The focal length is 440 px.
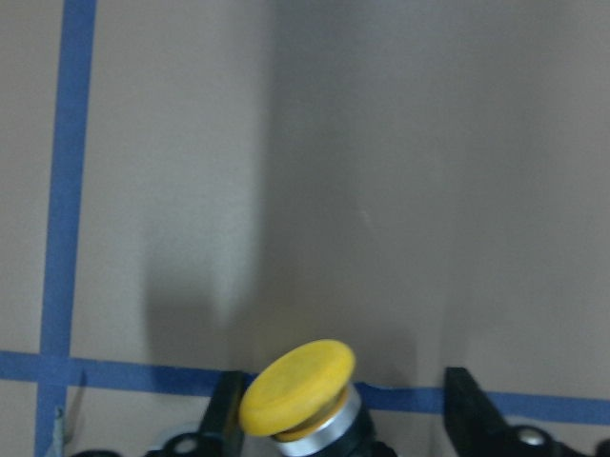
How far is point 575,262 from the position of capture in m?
0.16

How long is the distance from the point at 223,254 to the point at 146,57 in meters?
0.07

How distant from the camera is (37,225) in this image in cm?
14.7

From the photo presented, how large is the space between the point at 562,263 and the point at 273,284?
0.340 feet

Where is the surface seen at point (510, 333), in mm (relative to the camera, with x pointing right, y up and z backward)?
(73, -37, -159)

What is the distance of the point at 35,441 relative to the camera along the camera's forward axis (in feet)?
0.50

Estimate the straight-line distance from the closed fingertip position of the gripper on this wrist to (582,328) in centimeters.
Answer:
9.0

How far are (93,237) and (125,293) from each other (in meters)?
0.02

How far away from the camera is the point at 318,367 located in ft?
0.42

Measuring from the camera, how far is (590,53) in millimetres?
151

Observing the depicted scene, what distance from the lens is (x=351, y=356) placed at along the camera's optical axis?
0.13m

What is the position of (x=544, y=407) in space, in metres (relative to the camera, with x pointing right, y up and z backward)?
(0.088, -0.066, -0.163)

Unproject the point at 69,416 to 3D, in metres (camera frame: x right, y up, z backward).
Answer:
(-0.083, -0.065, -0.153)

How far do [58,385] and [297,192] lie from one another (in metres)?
0.11

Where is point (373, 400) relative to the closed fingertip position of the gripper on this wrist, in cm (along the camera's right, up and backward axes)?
(1.1, -0.4, 0.1)

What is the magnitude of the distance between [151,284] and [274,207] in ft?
0.16

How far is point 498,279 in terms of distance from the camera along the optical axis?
0.515 ft

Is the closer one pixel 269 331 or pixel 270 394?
pixel 270 394

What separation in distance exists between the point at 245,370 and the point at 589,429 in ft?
0.43

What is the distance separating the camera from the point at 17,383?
15.2 cm

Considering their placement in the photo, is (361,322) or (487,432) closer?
(487,432)

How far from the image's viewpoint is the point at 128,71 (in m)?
0.14

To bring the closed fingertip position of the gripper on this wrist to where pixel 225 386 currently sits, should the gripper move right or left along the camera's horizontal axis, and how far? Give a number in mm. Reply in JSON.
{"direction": "left", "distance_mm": 38}
